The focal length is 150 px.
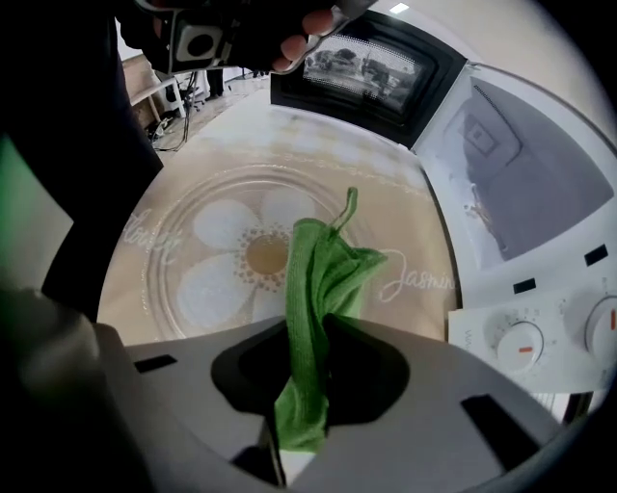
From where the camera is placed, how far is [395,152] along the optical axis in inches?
10.47

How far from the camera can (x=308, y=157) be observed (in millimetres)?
205

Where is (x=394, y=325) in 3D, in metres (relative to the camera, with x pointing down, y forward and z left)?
(0.082, 0.125, -0.085)

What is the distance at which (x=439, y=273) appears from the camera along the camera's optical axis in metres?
0.159

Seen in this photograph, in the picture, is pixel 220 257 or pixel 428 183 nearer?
pixel 220 257

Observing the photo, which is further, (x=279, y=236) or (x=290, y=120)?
(x=290, y=120)

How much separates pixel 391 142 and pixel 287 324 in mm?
387

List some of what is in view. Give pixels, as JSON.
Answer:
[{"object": "white microwave", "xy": [521, 165]}, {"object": "glass turntable plate", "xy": [207, 242]}, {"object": "green cloth", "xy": [323, 271]}]

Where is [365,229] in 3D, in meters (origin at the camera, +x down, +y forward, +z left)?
(-0.018, 0.165, -0.065)

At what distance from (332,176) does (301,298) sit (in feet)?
0.560

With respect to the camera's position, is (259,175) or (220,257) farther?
(259,175)

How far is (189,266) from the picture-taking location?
0.118m

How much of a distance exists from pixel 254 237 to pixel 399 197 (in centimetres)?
21.6

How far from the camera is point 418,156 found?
0.248m

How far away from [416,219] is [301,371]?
0.235 m

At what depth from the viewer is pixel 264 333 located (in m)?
0.071

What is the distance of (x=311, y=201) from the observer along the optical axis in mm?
169

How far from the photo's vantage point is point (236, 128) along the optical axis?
8.76 inches
